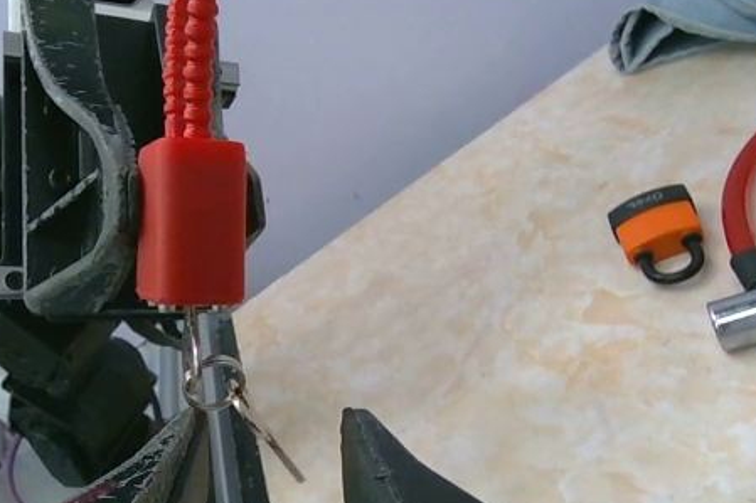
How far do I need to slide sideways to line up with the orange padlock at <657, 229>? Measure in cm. 21.3 centimetres to the right.
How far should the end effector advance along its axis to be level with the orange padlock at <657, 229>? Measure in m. Close to 0.207 metres.
